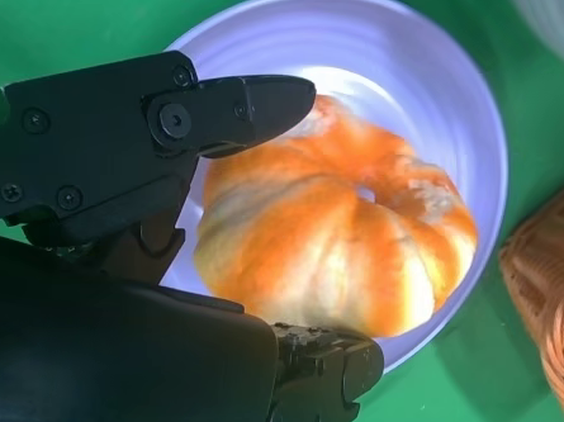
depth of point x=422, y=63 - 211 millimetres.
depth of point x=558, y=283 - 217 millimetres.
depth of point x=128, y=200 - 103 millimetres.
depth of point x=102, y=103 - 97 millimetres.
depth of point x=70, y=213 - 95 millimetres.
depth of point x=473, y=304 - 289 millimetres.
